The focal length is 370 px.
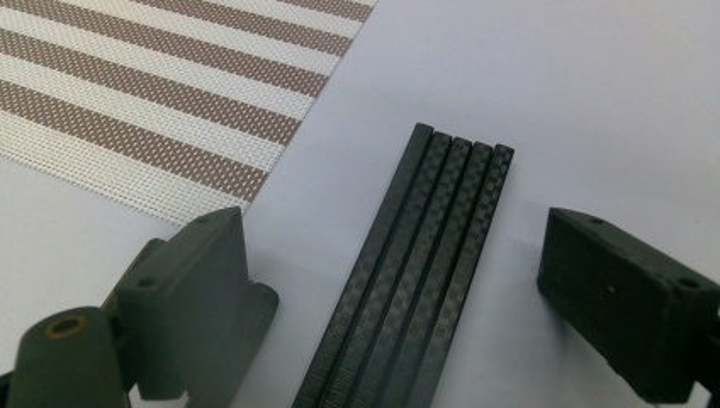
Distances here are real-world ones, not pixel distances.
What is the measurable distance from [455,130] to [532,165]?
0.03 metres

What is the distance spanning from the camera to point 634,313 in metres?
0.06

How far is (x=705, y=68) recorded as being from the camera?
13.8 centimetres

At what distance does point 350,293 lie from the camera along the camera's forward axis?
93 mm

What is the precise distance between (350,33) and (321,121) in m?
0.05

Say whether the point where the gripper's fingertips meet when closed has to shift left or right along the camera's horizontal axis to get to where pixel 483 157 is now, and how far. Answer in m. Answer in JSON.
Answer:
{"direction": "right", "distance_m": 0.029}

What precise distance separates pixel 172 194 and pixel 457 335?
9.2 centimetres

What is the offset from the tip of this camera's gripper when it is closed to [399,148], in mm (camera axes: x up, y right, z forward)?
(24, 5, 9)

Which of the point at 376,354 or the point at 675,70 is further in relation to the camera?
the point at 675,70

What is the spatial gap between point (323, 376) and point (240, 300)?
26 mm

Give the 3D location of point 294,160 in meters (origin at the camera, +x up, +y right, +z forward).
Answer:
(0.013, -0.021, 0.119)

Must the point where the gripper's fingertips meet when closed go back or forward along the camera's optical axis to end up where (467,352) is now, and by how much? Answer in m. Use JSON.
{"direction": "back", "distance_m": 0.021}

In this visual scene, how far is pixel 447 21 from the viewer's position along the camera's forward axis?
15.2cm

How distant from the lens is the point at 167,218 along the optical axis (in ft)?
0.36

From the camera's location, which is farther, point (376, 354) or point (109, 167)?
point (109, 167)

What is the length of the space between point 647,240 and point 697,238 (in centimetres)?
1.4

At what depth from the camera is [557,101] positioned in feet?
0.43

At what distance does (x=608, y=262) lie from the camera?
0.07 m

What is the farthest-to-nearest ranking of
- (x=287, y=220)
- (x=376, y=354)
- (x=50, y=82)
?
(x=50, y=82) > (x=287, y=220) > (x=376, y=354)

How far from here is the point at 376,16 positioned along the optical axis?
153 mm

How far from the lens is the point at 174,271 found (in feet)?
0.20

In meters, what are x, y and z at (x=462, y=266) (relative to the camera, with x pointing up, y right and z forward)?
(-0.017, 0.027, 0.097)

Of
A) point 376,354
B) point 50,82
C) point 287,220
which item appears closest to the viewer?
point 376,354

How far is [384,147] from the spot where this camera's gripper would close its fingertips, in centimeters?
2.6

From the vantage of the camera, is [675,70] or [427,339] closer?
[427,339]

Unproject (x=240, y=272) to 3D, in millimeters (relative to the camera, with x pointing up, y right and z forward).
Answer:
(-15, -26, 81)

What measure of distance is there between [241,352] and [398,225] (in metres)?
0.05
